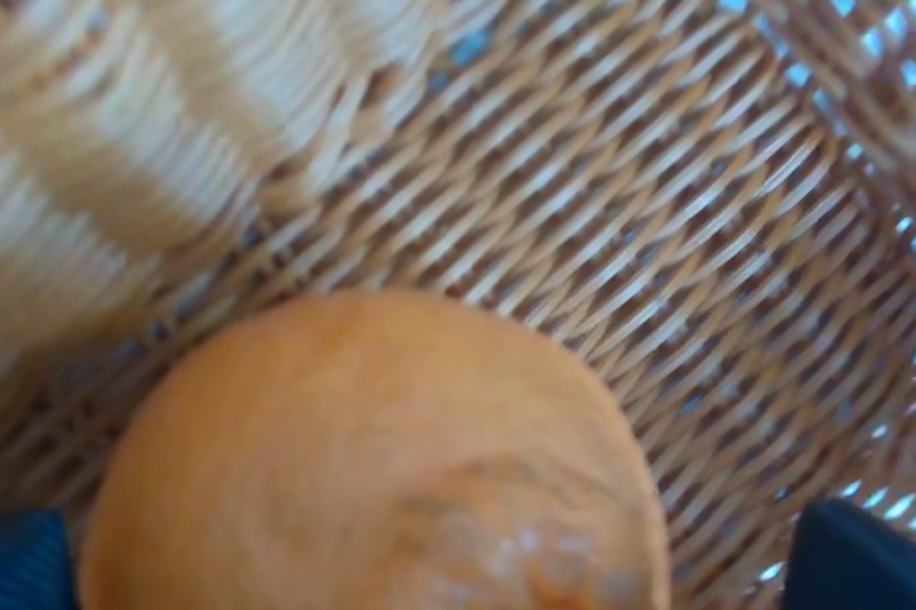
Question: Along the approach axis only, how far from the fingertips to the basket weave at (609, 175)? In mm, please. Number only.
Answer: 80

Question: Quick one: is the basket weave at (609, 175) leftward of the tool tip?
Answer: no

